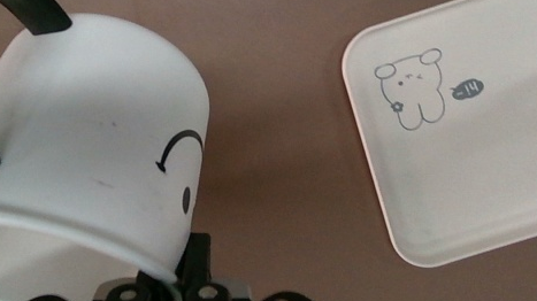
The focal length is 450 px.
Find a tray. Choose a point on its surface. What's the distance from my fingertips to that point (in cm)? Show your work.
Where the fingertips would meet: pixel (180, 259), depth ≈ 16.4 cm
Tray: pixel (459, 85), depth ≈ 38.2 cm
Ahead = object depth − fingertip depth = 38.2 − 16.4 = 21.8 cm
Right of the fingertips ≈ 22.7 cm
Down from the fingertips ≈ -6.7 cm
Total distance = √(ahead² + right² + down²) = √(21.8² + 22.7² + (-6.7)²) = 32.2 cm
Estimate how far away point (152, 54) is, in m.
0.155
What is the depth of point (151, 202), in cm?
12.7
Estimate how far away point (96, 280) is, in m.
0.180
